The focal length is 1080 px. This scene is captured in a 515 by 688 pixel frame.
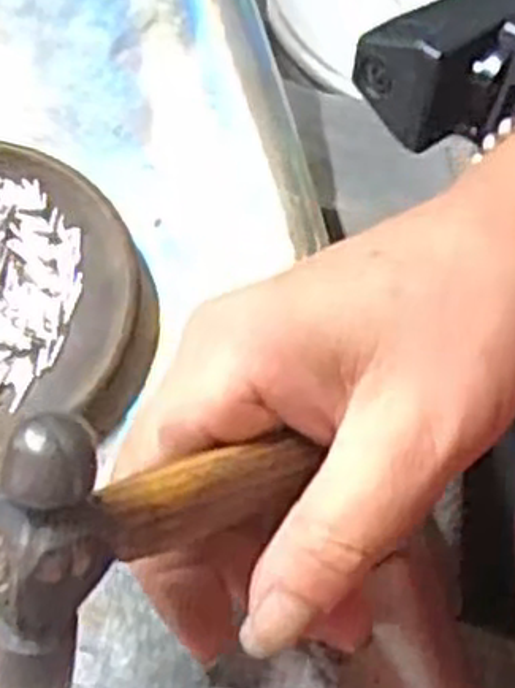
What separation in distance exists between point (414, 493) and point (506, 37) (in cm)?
13.1

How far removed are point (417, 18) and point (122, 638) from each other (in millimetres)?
184

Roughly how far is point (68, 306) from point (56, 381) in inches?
1.03

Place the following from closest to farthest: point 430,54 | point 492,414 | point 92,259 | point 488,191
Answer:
point 492,414 < point 488,191 < point 430,54 < point 92,259

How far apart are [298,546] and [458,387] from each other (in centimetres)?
4.8

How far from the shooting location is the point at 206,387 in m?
0.23

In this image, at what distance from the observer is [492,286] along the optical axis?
0.773 ft

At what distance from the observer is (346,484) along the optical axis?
0.23m

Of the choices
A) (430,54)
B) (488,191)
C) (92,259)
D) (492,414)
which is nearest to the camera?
(492,414)

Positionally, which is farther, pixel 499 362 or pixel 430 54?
pixel 430 54

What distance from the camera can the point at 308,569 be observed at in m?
0.23

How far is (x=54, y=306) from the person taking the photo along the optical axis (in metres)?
0.34

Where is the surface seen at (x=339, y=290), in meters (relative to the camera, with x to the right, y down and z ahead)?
(0.018, -0.011, 0.235)

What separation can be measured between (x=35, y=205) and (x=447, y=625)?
185mm

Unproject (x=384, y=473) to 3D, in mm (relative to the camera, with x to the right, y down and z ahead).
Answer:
(26, 27, 228)

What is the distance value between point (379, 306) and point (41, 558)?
88 millimetres

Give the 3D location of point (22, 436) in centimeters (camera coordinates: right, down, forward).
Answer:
(-4.2, 1.7, 19.4)

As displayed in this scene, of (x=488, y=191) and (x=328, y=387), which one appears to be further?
(x=488, y=191)

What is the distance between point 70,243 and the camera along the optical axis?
0.35 meters

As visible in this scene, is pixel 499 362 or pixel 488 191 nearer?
pixel 499 362

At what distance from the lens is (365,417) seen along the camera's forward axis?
9.04 inches

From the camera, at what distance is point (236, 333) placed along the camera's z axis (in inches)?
9.18

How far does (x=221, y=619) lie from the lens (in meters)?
0.24
